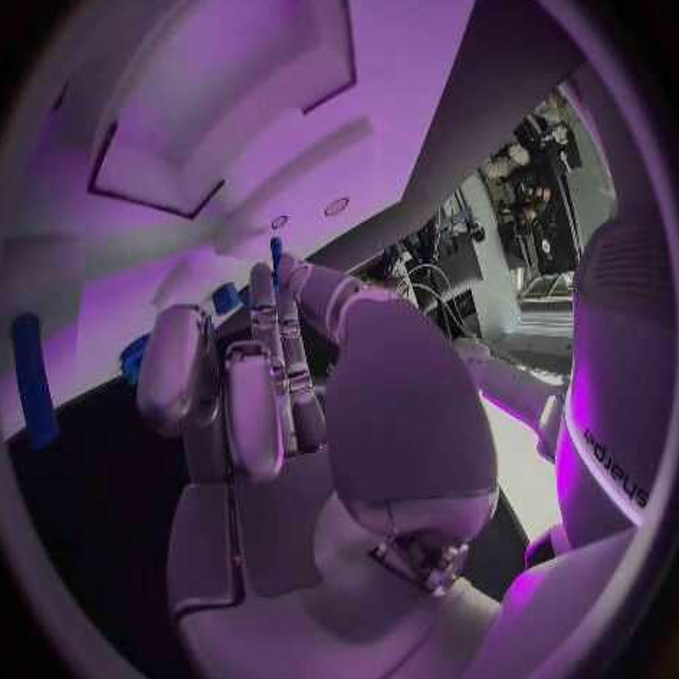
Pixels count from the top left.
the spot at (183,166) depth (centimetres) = 3.4
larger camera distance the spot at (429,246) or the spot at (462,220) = spot at (462,220)
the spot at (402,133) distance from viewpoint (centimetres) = 9.5
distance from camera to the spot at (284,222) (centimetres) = 12.5
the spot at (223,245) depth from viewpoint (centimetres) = 10.6
